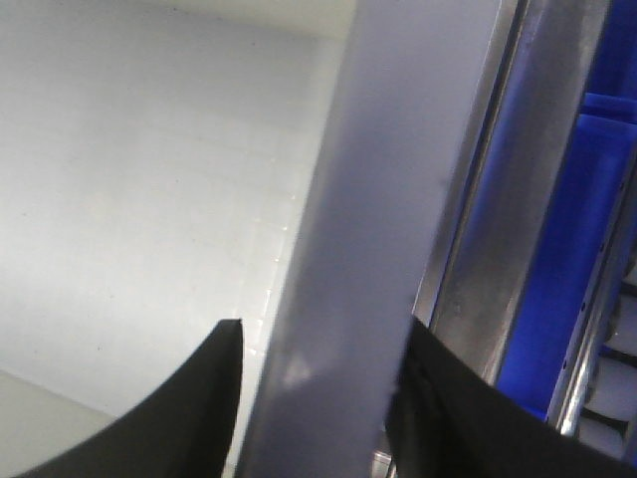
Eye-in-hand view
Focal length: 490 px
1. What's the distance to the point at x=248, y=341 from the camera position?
0.279 metres.
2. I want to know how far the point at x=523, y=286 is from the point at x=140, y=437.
0.216 metres.
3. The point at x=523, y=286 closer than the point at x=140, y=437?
No.
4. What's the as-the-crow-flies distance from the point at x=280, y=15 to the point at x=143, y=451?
0.227 metres.
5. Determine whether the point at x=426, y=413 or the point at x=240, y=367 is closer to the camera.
The point at x=426, y=413.
